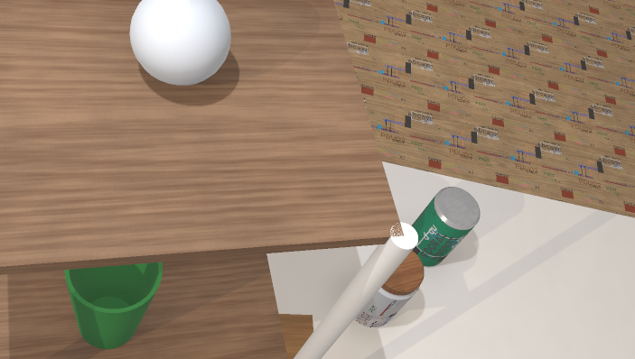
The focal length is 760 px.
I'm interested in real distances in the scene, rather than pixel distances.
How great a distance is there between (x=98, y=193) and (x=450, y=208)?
0.67 m

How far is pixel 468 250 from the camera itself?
3.681 feet

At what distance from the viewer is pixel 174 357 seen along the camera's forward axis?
635 mm

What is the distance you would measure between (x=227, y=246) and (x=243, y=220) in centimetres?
1.9

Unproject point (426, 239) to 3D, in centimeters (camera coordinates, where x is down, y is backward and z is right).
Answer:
(8.2, -103.3, 14.9)

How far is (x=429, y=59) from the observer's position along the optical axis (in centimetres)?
227.5

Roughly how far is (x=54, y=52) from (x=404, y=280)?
0.58m

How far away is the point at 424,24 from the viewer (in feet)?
7.70

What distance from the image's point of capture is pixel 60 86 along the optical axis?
426 mm

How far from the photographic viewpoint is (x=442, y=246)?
3.379ft

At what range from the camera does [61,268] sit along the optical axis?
37.8 centimetres

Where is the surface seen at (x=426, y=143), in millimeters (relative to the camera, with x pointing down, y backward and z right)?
(-99, -2094, 302)

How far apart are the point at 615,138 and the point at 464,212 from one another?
1.50 metres

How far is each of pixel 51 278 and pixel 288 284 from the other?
0.42 meters

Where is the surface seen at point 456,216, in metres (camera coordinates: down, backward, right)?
(0.049, -0.994, 0.183)

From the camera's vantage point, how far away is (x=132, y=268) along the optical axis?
1.978ft

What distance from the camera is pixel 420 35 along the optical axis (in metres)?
2.32
